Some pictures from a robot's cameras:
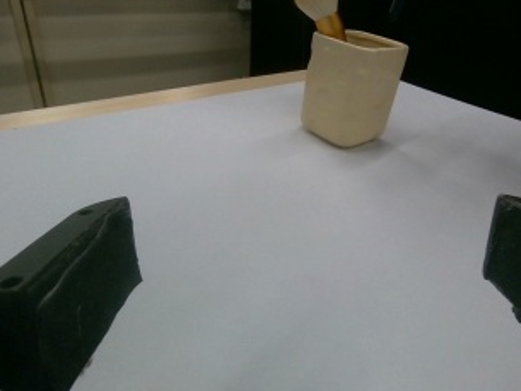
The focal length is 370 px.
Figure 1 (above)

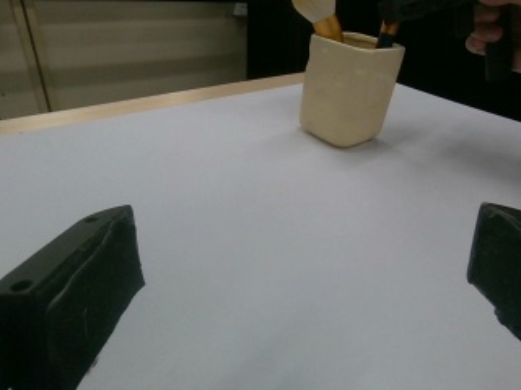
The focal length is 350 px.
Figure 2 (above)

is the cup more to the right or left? Right.
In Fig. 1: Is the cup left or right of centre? Right.
